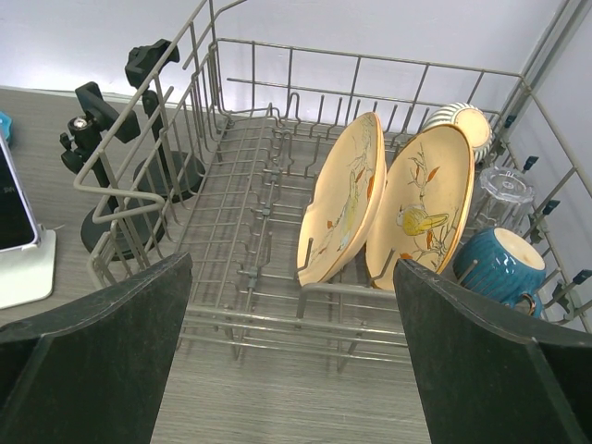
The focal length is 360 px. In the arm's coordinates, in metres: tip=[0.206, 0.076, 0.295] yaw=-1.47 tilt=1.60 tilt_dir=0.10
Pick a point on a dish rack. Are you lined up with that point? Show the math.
Dish rack: at (241, 254)
Spot straight below the gripper: (280, 426)
Gap right in the image ≈ -0.060 m
Gap up in the image ≈ 0.209 m
Image right, in the arm's axes = (cos(yaw), sin(yaw)) = (cos(-1.47), sin(-1.47)) = (0.101, -0.995)
Image up, in the arm's axes = (-sin(yaw), cos(yaw)) = (0.995, 0.101)
Move = gap right · image right + gap up · image up = -0.060 · (0.101, -0.995) + 0.209 · (0.995, 0.101) = (0.202, 0.081) m
Goal = tip + move = (0.206, 0.076) + (0.202, 0.081) = (0.408, 0.157) m
Length of the move = √(0.202² + 0.081²) = 0.218 m
Lined up (within 0.02 m)? 0.218 ≥ 0.02, so no
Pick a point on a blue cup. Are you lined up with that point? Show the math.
Blue cup: at (506, 267)
Spot straight below the gripper: (280, 426)
Gap right in the image ≈ 0.225 m
Gap up in the image ≈ 0.124 m
Image right, in the arm's axes = (cos(yaw), sin(yaw)) = (cos(-1.47), sin(-1.47)) = (0.101, -0.995)
Image up, in the arm's axes = (-sin(yaw), cos(yaw)) = (0.995, 0.101)
Move = gap right · image right + gap up · image up = 0.225 · (0.101, -0.995) + 0.124 · (0.995, 0.101) = (0.146, -0.211) m
Goal = tip + move = (0.206, 0.076) + (0.146, -0.211) = (0.352, -0.135) m
Length of the move = √(0.146² + (-0.211)²) = 0.257 m
Lined up (within 0.02 m)? 0.257 ≥ 0.02, so no
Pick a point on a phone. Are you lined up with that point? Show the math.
Phone: at (19, 231)
Spot straight below the gripper: (280, 426)
Gap right in the image ≈ -0.304 m
Gap up in the image ≈ 0.174 m
Image right, in the arm's axes = (cos(yaw), sin(yaw)) = (cos(-1.47), sin(-1.47)) = (0.101, -0.995)
Image up, in the arm's axes = (-sin(yaw), cos(yaw)) = (0.995, 0.101)
Move = gap right · image right + gap up · image up = -0.304 · (0.101, -0.995) + 0.174 · (0.995, 0.101) = (0.142, 0.320) m
Goal = tip + move = (0.206, 0.076) + (0.142, 0.320) = (0.348, 0.396) m
Length of the move = √(0.142² + 0.320²) = 0.350 m
Lined up (within 0.02 m)? 0.350 ≥ 0.02, so no
